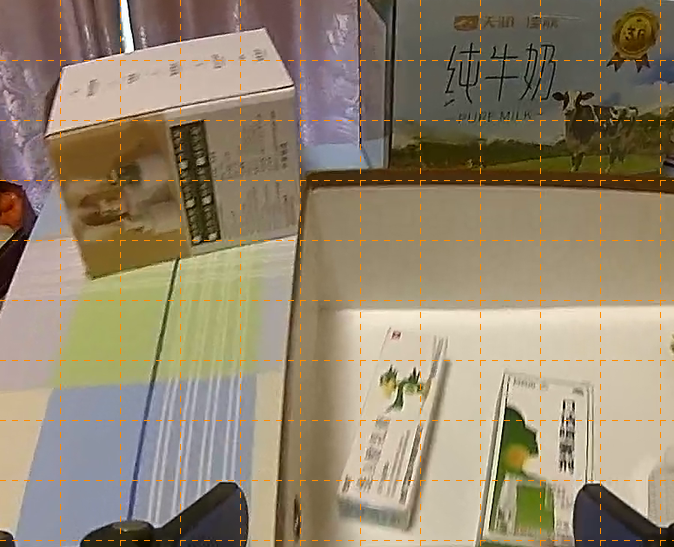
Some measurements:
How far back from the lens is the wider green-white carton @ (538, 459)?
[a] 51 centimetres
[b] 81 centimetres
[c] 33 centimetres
c
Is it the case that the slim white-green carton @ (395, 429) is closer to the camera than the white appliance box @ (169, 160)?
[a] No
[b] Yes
b
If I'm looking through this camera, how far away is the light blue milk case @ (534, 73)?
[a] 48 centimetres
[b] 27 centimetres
a
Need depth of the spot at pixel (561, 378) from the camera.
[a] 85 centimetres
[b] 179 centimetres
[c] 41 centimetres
c
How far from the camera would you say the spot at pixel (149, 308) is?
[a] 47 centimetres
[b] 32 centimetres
a
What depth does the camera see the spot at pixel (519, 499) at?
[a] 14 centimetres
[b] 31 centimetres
b
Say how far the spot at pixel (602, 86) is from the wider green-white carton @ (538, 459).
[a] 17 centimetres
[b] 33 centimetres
b
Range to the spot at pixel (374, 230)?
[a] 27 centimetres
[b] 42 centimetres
b
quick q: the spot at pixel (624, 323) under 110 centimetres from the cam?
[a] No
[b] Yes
b
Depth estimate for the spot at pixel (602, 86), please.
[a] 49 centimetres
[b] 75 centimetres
a
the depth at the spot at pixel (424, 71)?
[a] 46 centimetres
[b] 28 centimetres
a
